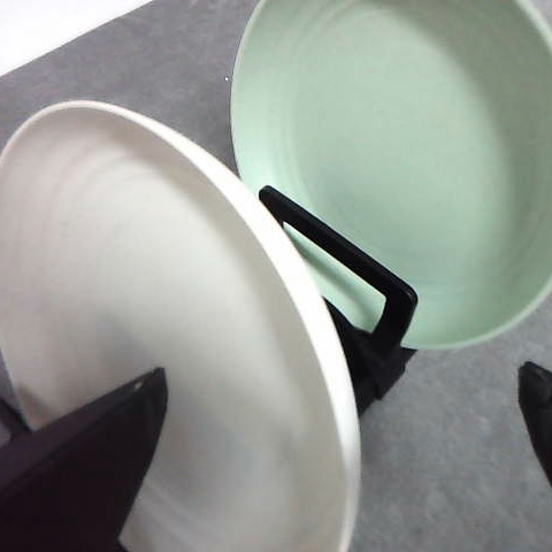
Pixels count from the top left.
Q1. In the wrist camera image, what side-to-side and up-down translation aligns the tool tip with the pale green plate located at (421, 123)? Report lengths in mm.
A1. right 37; up 53

